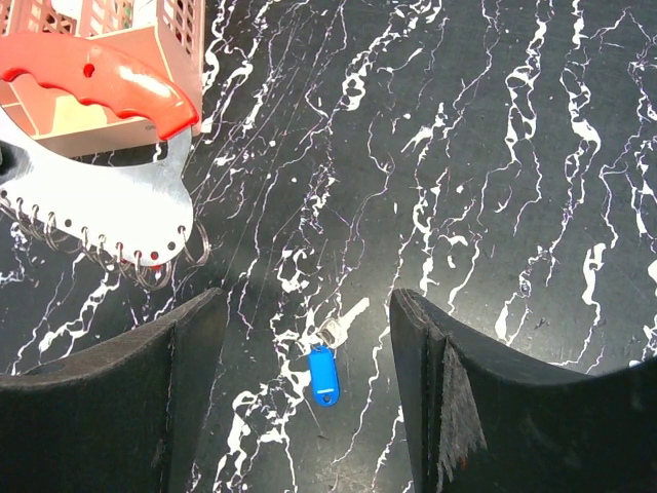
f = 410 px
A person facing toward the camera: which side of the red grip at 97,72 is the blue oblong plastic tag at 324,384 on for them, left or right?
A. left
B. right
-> A
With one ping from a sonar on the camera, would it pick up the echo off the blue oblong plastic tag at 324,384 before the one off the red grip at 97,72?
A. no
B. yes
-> A
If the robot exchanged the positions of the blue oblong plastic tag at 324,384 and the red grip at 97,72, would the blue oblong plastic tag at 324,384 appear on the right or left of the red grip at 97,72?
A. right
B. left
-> B
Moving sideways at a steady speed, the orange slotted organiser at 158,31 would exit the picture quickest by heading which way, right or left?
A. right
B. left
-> B
